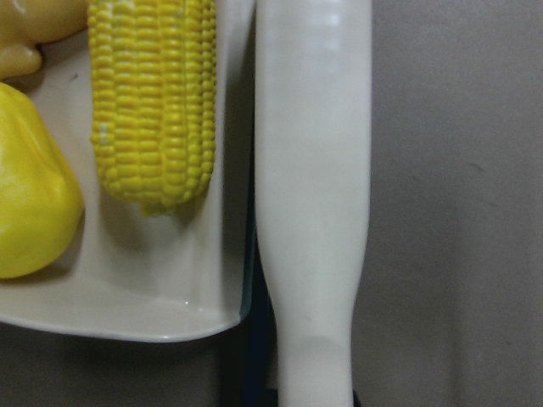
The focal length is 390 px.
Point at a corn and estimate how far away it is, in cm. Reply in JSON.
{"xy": [151, 47], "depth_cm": 16.4}
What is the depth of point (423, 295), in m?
0.209
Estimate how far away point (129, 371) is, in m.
0.221
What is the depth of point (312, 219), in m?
0.117
